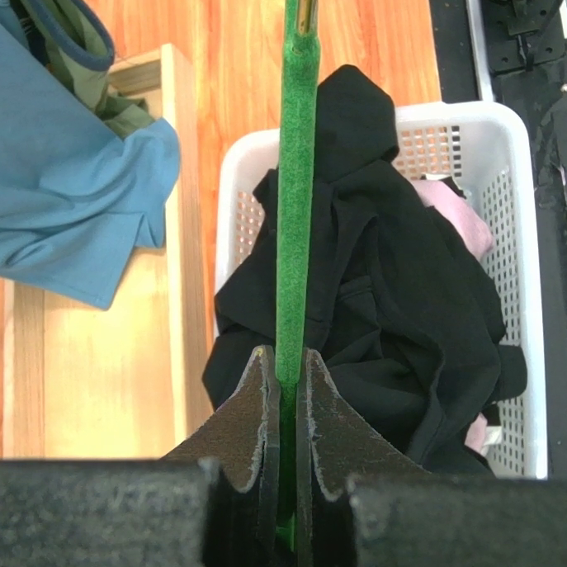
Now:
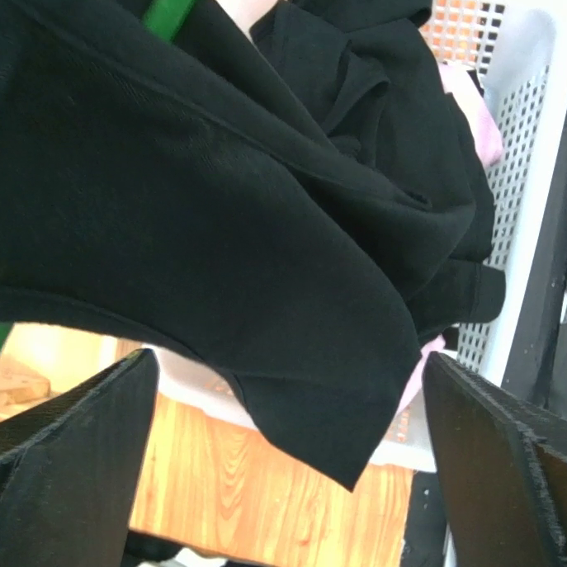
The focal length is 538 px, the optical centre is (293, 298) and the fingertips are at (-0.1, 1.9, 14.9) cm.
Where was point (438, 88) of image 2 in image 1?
[420, 206]
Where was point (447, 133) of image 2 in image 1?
[438, 244]
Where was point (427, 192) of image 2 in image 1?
[433, 296]
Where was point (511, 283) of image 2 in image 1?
[529, 354]
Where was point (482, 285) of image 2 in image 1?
[505, 370]
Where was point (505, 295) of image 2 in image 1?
[527, 364]
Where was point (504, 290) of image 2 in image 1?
[525, 361]
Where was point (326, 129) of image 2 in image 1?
[339, 273]
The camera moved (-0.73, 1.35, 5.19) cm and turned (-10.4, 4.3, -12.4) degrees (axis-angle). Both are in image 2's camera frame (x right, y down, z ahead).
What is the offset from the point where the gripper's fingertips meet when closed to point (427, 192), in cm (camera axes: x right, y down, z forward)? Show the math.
Same point in image 1: (433, 296)
Lens distortion: small
Corrected for the turn = (433, 296) rotated by (10.4, -4.3, 12.4) degrees = (400, 225)
Parallax in y = 225 - 192 = 33 px
Pixels from centre = 225 - 298 = -73 px
Depth = (focal length · move down - pixels from centre · move ahead) / parallax = (538 · 1.35 - (-73) · 5.19) / 33 = (726.3 - (-378.87)) / 33 = 1105.17 / 33 = 33.5 cm
Right of the camera = (x - centre x) · depth / focal length = (427 - 293) · 33.5 / 538 = 8.3 cm
Down from the camera = (y - centre y) · depth / focal length = (192 - 298) · 33.5 / 538 = -6.6 cm
From the fingertips = (right, down, depth) - fingertips = (8.3, -6.6, 33.5) - (-0.1, 1.9, 14.9) = (8.4, -8.5, 18.6) cm
Between the fingers? no
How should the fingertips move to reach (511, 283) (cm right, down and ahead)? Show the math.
Same point in image 1: (529, 354)
Lens distortion: small
Corrected for the turn = (529, 354) rotated by (10.4, -4.3, 12.4) degrees = (474, 300)
Parallax in x = 474 - 511 = -37 px
Pixels from centre = 474 - 293 = 181 px
Depth = (focal length · move right - pixels from centre · move ahead) / parallax = (538 · (-0.73) - 181 · 5.19) / (-37) = (-392.74 - 939.39) / (-37) = -1332.13 / (-37) = 36.0 cm
Right of the camera ≈ 14.7 cm
Down from the camera ≈ -1.0 cm
From the fingertips = (right, down, depth) - fingertips = (14.7, -1.0, 36.0) - (-0.1, 1.9, 14.9) = (14.8, -2.9, 21.1) cm
Between the fingers? no
